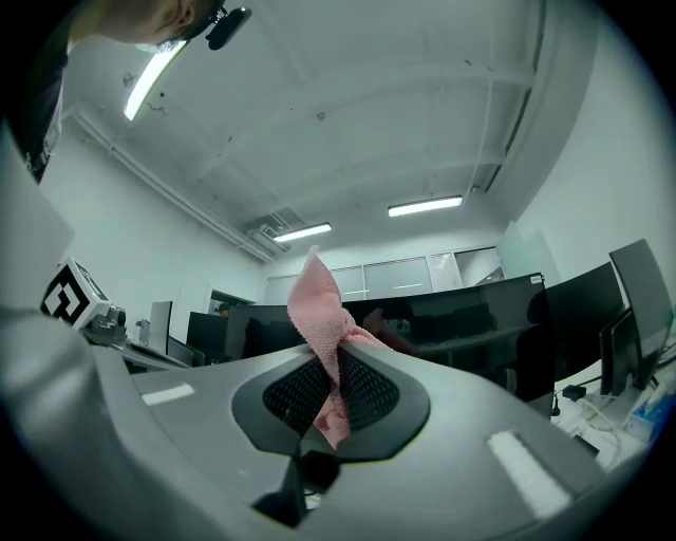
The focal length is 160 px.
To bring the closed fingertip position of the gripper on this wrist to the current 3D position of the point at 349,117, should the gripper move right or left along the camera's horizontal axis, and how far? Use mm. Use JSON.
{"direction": "right", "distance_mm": 140}

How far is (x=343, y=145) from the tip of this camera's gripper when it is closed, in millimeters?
2672

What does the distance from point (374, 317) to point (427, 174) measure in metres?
3.245

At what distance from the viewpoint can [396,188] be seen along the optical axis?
283.7 centimetres

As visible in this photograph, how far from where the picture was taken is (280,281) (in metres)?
3.557

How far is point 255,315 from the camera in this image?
289 mm

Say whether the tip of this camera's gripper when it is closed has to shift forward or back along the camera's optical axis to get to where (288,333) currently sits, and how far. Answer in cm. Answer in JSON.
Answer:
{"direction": "forward", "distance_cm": 14.4}

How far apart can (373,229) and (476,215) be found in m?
2.194

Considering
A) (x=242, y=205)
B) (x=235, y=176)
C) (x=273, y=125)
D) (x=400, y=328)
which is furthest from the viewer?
(x=242, y=205)

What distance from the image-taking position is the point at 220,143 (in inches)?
64.59

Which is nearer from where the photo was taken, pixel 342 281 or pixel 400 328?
pixel 400 328

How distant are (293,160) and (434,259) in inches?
114.54

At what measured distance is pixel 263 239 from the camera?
3351 mm

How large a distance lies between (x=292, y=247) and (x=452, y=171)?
3806 mm

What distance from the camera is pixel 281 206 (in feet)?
9.580

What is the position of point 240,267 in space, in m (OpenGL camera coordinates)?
(-2.230, -0.050, -3.276)

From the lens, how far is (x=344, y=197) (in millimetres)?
3074

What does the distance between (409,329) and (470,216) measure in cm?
366.1

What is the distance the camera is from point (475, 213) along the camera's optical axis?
2561 mm

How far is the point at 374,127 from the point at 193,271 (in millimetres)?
3707

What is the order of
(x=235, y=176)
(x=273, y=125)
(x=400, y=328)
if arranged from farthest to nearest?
(x=235, y=176)
(x=273, y=125)
(x=400, y=328)

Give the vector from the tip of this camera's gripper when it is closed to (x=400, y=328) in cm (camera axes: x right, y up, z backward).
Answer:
(9.1, -3.1, -9.3)

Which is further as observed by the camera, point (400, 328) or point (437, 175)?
point (437, 175)

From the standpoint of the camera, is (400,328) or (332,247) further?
(332,247)

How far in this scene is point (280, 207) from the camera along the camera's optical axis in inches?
115.90

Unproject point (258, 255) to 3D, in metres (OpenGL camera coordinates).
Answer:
(-1.885, 0.246, -3.493)

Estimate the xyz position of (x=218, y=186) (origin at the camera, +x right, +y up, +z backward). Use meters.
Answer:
(-2.266, 1.487, -2.392)
